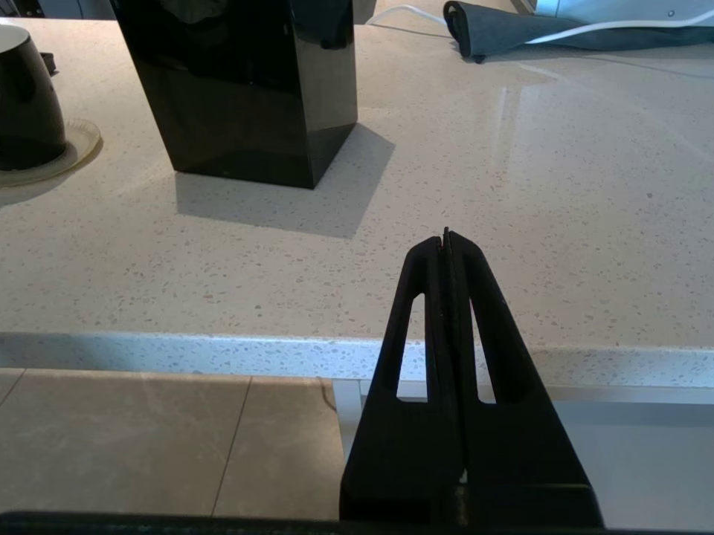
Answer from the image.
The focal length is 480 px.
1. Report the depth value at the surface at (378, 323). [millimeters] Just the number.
294
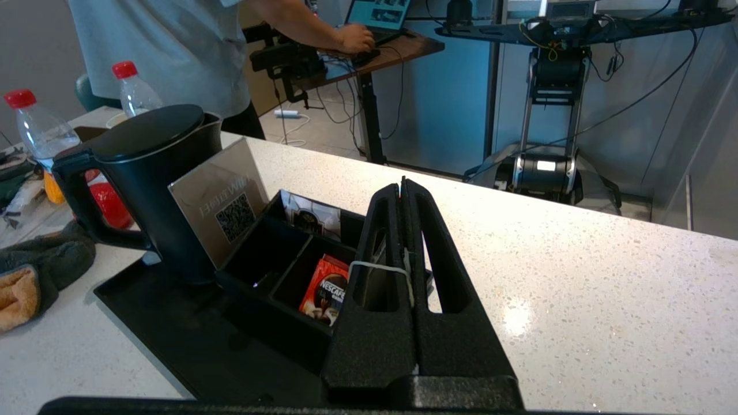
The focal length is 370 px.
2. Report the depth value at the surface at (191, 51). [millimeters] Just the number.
944
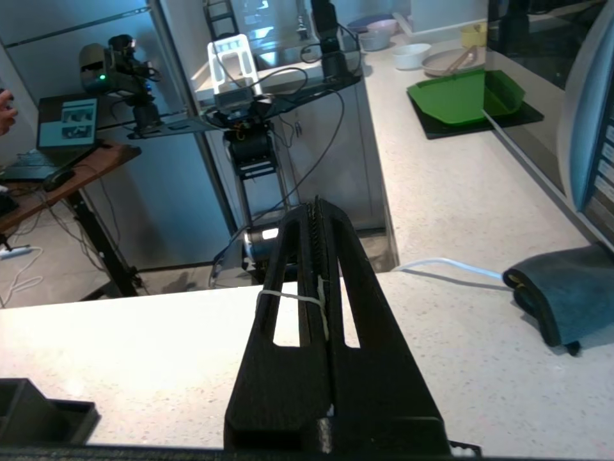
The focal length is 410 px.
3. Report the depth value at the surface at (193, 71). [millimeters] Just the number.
1528
